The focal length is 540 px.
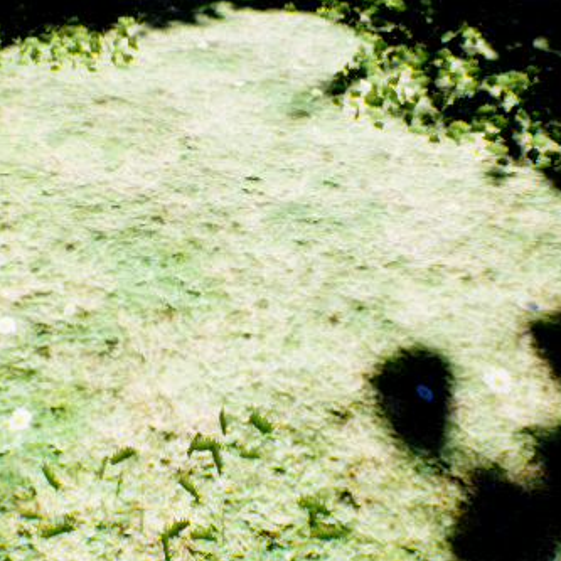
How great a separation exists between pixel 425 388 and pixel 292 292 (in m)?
0.67

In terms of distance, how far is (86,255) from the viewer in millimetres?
2449

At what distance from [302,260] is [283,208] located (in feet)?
1.29

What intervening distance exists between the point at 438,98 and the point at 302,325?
2358 mm

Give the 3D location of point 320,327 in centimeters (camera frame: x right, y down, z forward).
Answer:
(16, 19, 244)

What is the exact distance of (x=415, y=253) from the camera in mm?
2835

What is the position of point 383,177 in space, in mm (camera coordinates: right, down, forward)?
(591, -620, 3259)

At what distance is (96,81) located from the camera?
11.6 feet

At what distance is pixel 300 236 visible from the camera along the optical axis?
2776 millimetres

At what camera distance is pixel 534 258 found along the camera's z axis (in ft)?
9.74

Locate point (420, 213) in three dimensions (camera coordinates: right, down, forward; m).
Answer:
(0.75, -0.38, 3.08)

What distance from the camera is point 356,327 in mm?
2468

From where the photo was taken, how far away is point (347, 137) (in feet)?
11.6

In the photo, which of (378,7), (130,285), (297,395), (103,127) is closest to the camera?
(297,395)

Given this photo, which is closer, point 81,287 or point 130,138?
point 81,287

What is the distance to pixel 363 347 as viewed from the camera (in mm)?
2407

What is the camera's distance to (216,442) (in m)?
1.97

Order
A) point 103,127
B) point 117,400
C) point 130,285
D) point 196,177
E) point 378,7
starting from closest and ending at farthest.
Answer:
1. point 117,400
2. point 130,285
3. point 196,177
4. point 103,127
5. point 378,7

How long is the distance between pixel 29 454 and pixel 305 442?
989 mm

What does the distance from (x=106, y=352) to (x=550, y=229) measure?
243 centimetres

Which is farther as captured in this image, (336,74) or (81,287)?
(336,74)

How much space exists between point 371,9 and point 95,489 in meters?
4.91
